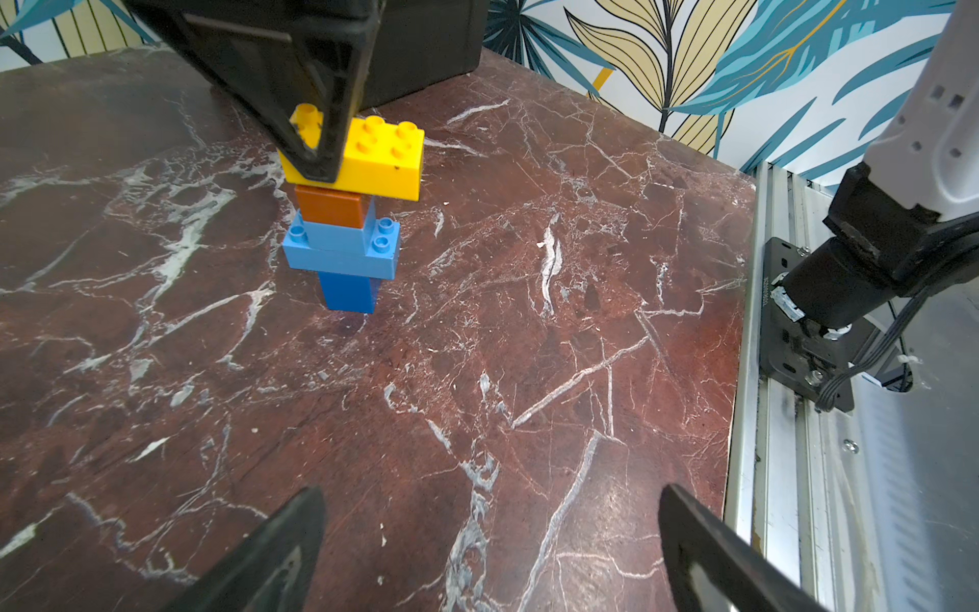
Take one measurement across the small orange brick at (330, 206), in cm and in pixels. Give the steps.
True size ≈ 3.5 cm
Opposite edges: (298, 202), (367, 212)
Size in the image = √((367 - 298)² + (212 - 202)²) = 70 px
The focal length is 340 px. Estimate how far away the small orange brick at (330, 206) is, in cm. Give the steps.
Depth = focal length · true size / size in the image = 340 · 3.5 / 70 = 17.0 cm
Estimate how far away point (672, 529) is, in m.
0.088
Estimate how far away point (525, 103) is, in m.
0.505
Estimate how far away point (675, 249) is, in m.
0.370
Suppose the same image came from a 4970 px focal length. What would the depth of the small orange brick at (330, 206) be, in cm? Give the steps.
Depth = focal length · true size / size in the image = 4970 · 3.5 / 70 = 248.5 cm
